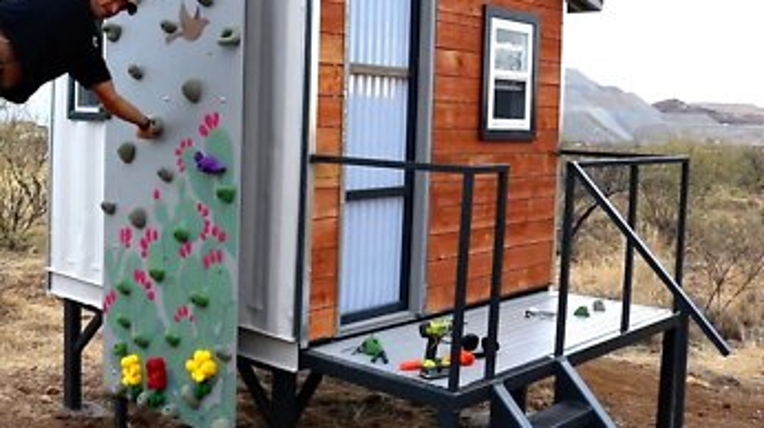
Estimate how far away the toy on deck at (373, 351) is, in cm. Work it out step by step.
Endpoints: (354, 351), (385, 351)
True size ≈ 14.4 cm
Apparent size = 385 - 354 = 31 px
Focal length ≈ 960 px
Depth = focal length × true size / apparent size = 960 × 14.4 / 31 = 445.9 cm
